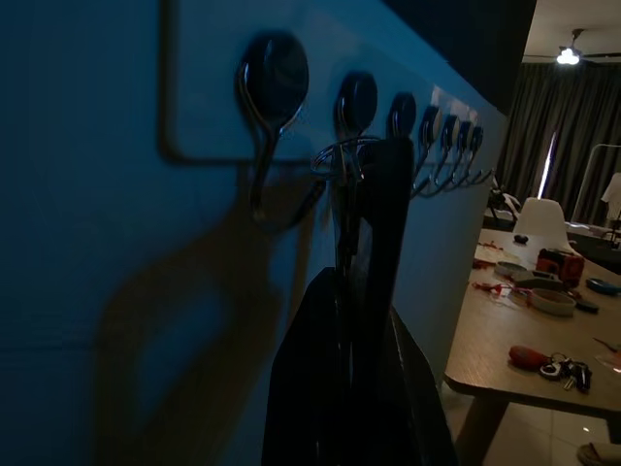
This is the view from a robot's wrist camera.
Q: Could you check which is nearer to the camera, the spot at pixel 283,313 or the spot at pixel 246,36?
A: spot at pixel 246,36
Q: Report the depth value at the spot at pixel 143,237. Measure in centimetres. Number only.
A: 7.7
Q: distance from camera to the spot at pixel 182,357 (centimetres)? Number only.
A: 9.7
Q: When you look at this picture and think about how far things are from the camera, which would you say is nearer, the spot at pixel 214,388 or the spot at pixel 181,143?
A: spot at pixel 181,143
Q: I'd like the distance from the camera to the spot at pixel 138,158. Measure in centimetres. Number only.
A: 7.2
